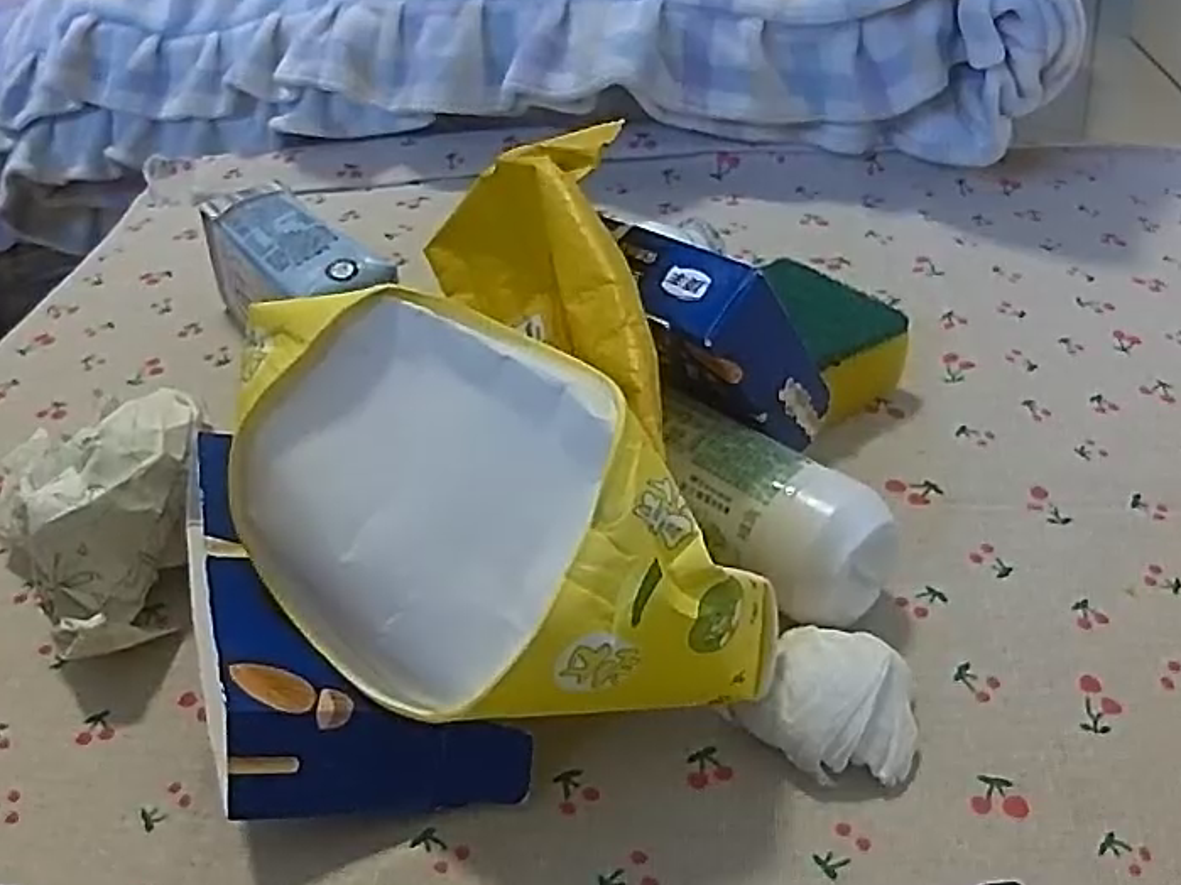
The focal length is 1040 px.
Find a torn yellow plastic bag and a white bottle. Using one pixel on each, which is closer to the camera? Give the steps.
Torn yellow plastic bag: pixel (455, 504), depth ~ 20.0 cm
White bottle: pixel (774, 512), depth ~ 24.6 cm
Comparison: 20.0 < 24.6
Closer to the camera: torn yellow plastic bag
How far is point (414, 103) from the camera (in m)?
0.476
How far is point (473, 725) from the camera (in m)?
0.217
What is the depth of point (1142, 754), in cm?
21.6
